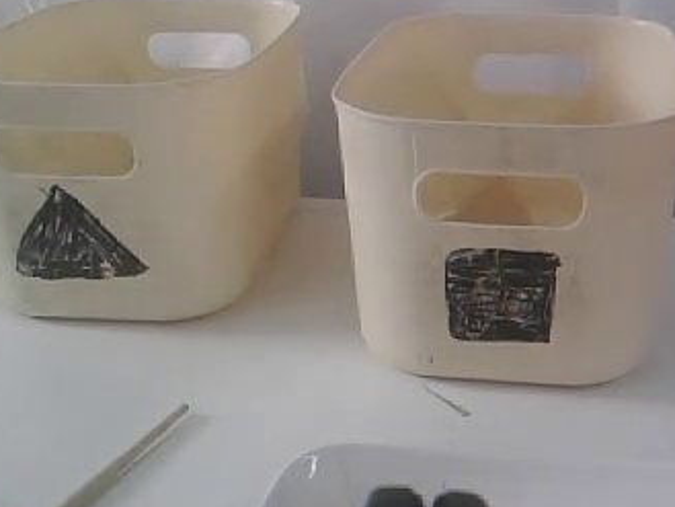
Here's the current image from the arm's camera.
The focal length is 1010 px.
- What distance separates pixel column 1, row 317 from the camera (m)?
= 0.633
- What's the z-distance of pixel column 513, row 378 from the camera (m)?
= 0.517
- In terms of distance to the camera, which is greater: pixel column 487, row 44 or pixel column 54, row 103?
= pixel column 487, row 44
- What's the camera's distance to pixel column 316, row 44 (m)?
= 0.793
- Give me the range from the camera to pixel column 634, row 103. In m, please.
= 0.630
- What is the Euclidean distance between pixel column 316, row 44 and pixel column 634, row 103 (m)?
= 0.269
- How far away does pixel column 647, row 456 sit from the point where this was shot (m)?
= 0.456
- Q: distance between pixel column 487, row 44 and pixel column 1, row 317 (m)?
= 0.355
